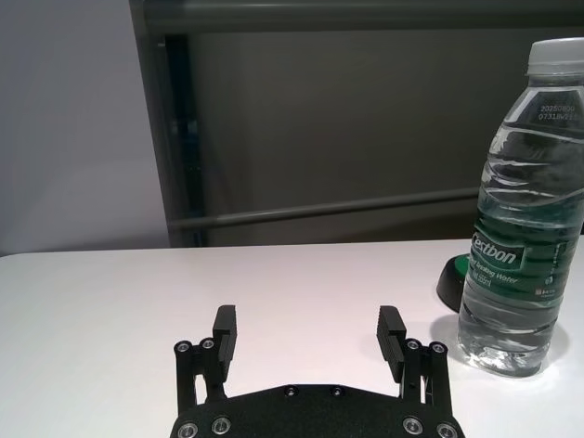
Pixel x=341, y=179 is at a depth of 94 centimetres.
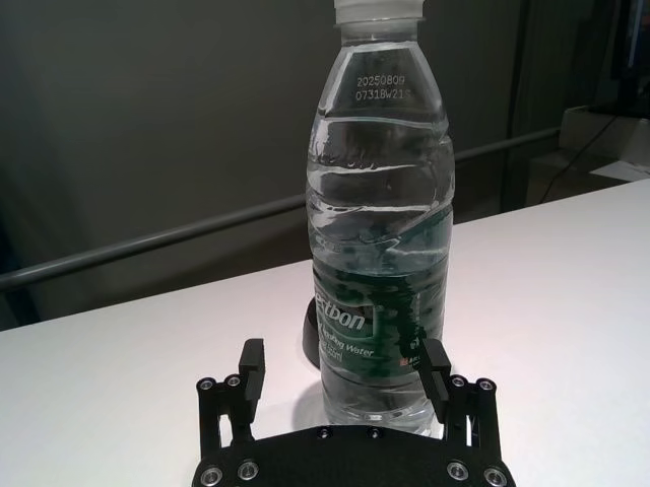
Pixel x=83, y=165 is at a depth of 70 centimetres.
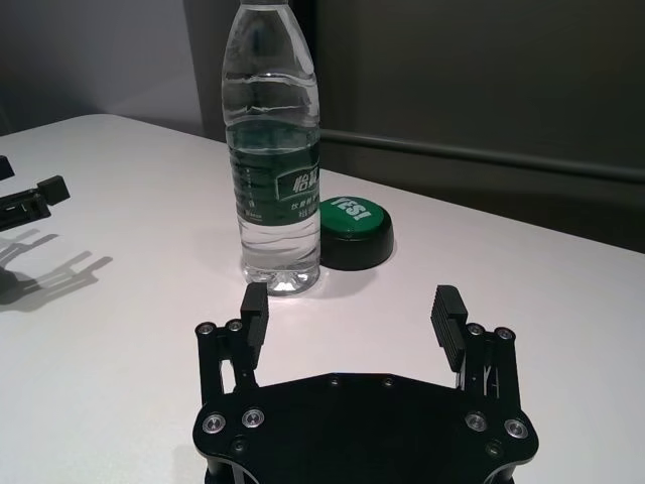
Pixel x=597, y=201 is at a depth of 83 centimetres.
